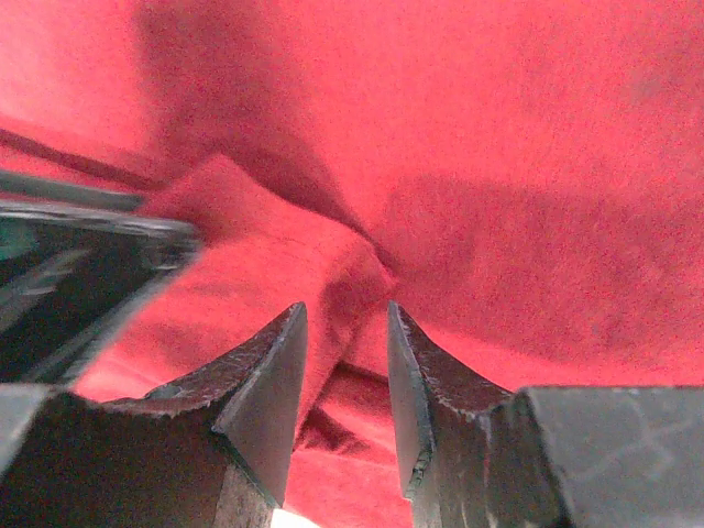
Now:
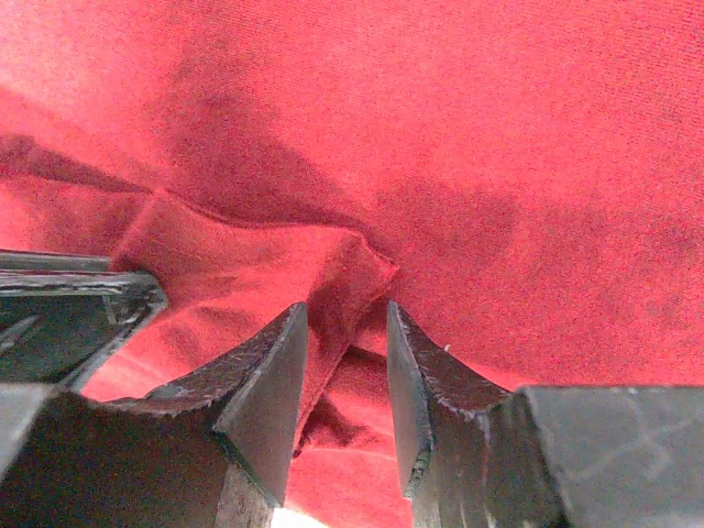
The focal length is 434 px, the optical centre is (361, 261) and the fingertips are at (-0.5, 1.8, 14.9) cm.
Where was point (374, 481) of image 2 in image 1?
[360, 483]
